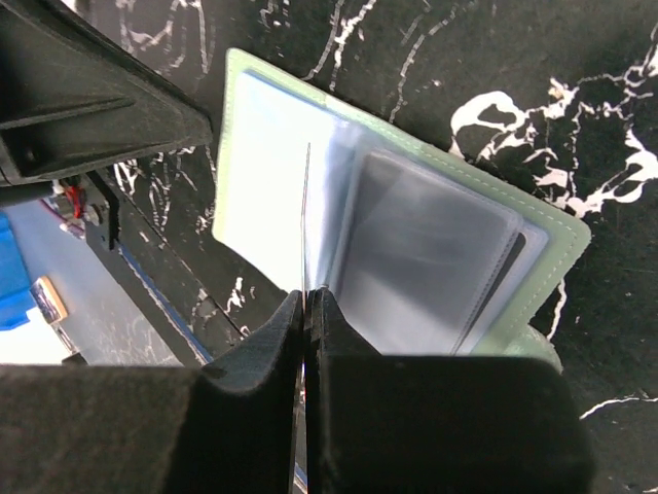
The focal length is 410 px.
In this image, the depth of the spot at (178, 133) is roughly 18.4 centimeters.
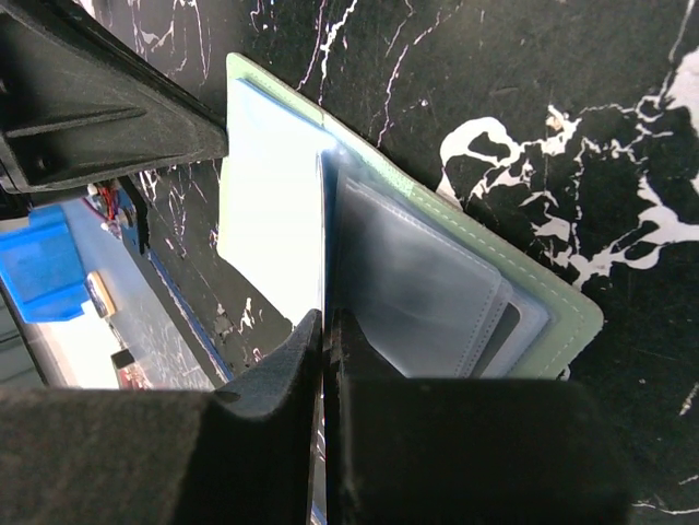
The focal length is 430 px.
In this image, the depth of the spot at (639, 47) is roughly 7.6 centimeters.
